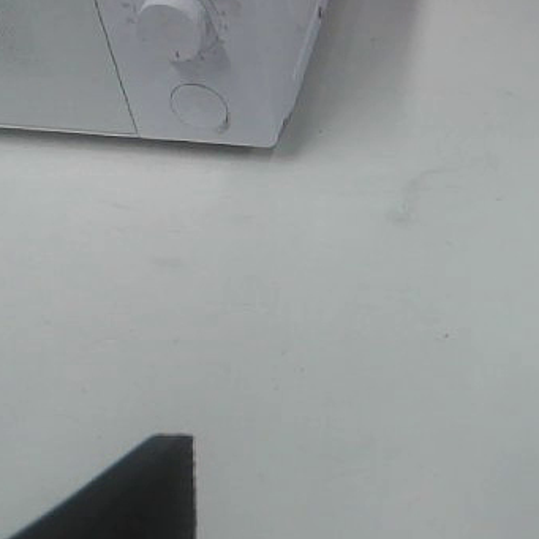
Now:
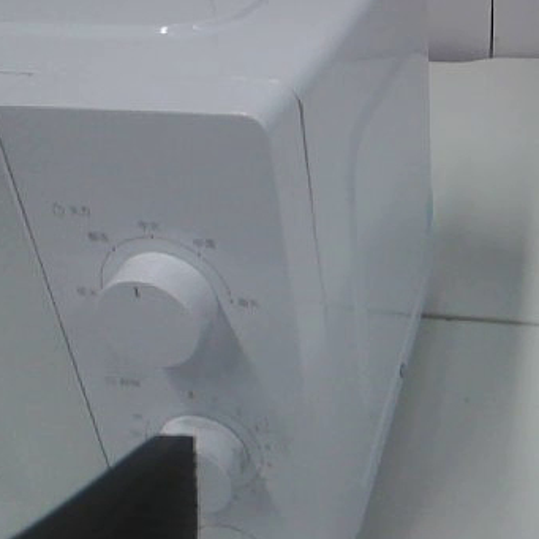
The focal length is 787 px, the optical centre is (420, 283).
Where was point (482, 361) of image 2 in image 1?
[386, 14]
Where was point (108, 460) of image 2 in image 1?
[106, 30]
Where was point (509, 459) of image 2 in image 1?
[404, 77]
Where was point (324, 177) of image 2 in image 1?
out of view
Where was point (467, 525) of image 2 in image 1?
[371, 115]
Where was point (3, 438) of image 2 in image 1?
[25, 15]
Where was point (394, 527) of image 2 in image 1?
[317, 117]
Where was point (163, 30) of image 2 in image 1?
out of view
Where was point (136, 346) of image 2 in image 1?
out of view
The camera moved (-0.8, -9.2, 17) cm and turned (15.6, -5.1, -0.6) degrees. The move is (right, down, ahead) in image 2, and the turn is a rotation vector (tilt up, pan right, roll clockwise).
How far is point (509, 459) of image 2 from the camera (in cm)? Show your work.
Same point in image 1: (404, 77)
Lens distortion: small
Corrected for the turn = (404, 77) rotated by (-15.6, 5.1, 0.6) degrees = (475, 296)
Disparity in y = 296 - 459 = -163 px
Pixels from centre = 296 - 283 = 13 px
Depth = (focal length * move down - pixels from centre * move ahead) / disparity = (787 * (-9.2) - 13 * 17) / (-163) = (-7240.4 - 221) / (-163) = -7461.4 / (-163) = 45.8 cm
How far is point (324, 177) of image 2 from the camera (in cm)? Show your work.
Same point in image 1: out of view, so can't triangulate
Depth by eye ≈ 30.8 cm
